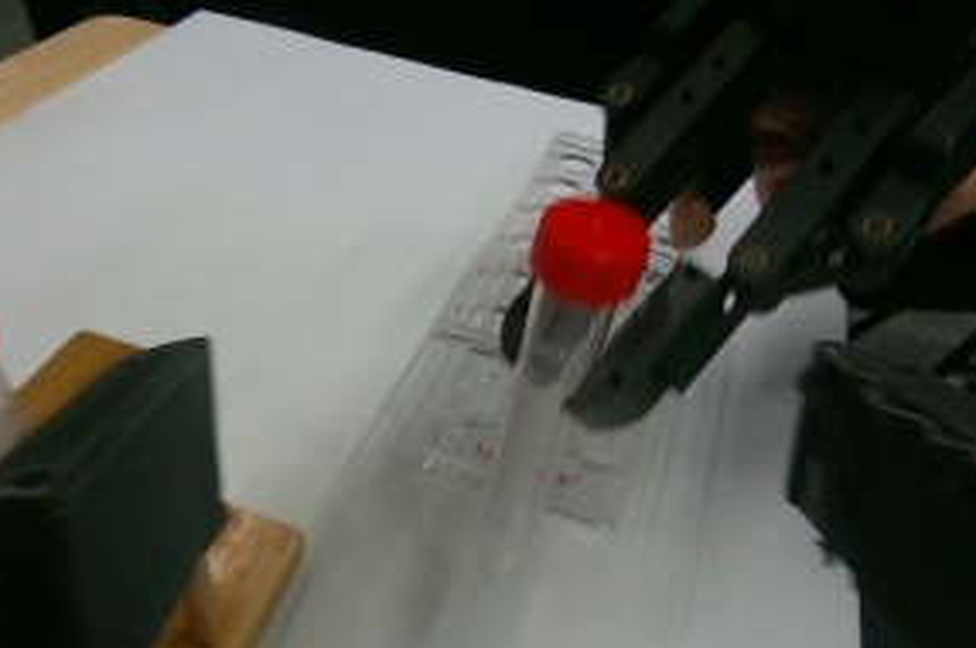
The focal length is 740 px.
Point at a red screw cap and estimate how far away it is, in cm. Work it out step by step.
Pixel: (588, 247)
Endpoints: (536, 237), (645, 264)
Apparent size = √((645 − 536)² + (264 − 237)²) = 112 px
True size ≈ 2.0 cm
Depth = focal length × true size / apparent size = 740 × 2.0 / 112 = 13.2 cm
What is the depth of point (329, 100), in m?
0.51
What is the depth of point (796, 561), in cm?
27.7
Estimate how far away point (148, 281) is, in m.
0.36
